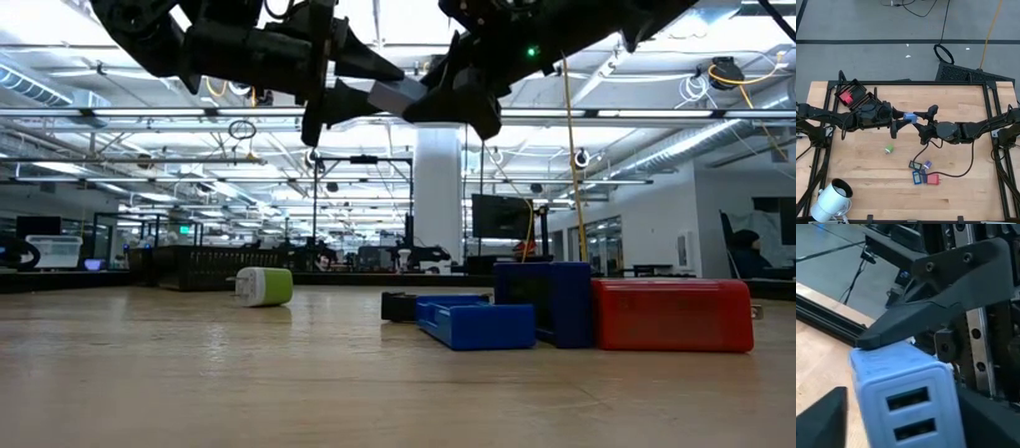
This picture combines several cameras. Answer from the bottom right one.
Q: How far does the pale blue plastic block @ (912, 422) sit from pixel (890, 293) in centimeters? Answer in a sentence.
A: The direct distance between pixel (890, 293) and the pale blue plastic block @ (912, 422) works out to 345.7 cm.
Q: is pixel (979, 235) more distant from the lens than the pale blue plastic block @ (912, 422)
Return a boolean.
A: true
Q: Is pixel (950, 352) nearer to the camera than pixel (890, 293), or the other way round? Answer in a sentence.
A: Of pixel (890, 293) and pixel (950, 352), the shallower in depth is pixel (950, 352).
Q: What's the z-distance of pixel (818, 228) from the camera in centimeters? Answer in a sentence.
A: The distance from the camera to pixel (818, 228) comes out to 505.9 cm.
